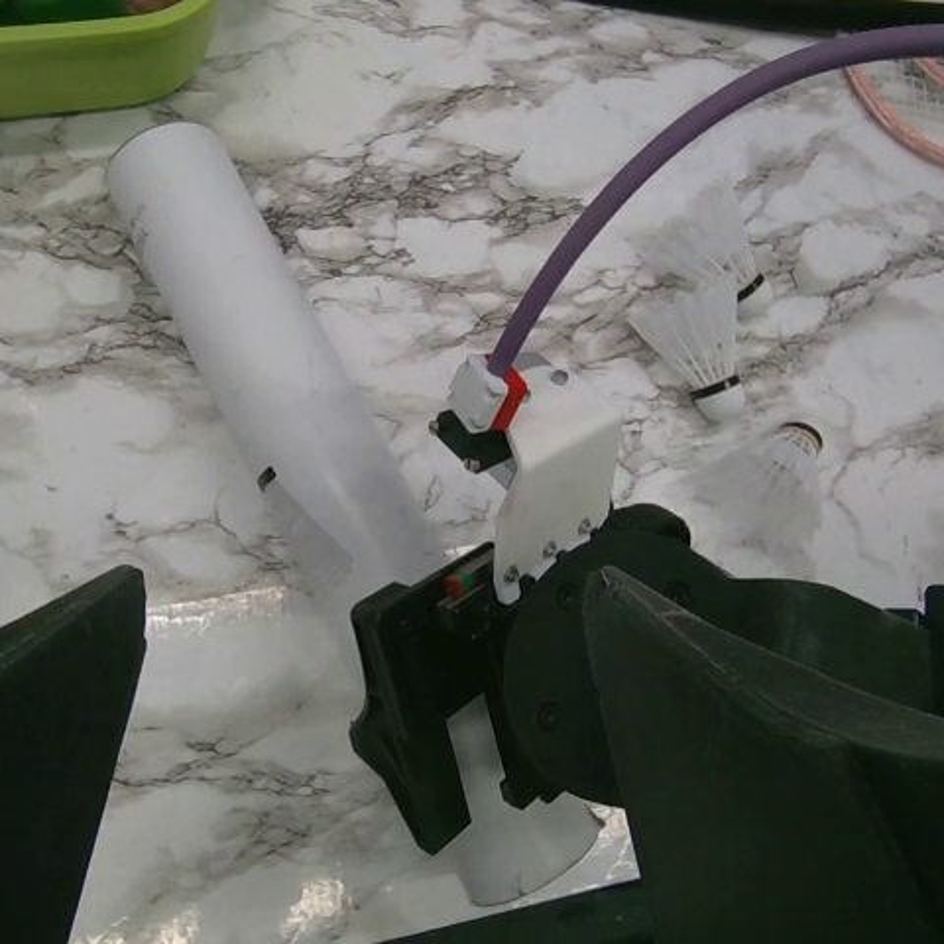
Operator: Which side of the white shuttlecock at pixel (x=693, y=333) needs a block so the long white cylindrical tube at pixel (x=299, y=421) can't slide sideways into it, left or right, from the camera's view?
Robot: Left.
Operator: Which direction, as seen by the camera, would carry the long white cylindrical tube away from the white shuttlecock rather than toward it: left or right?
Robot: Left.
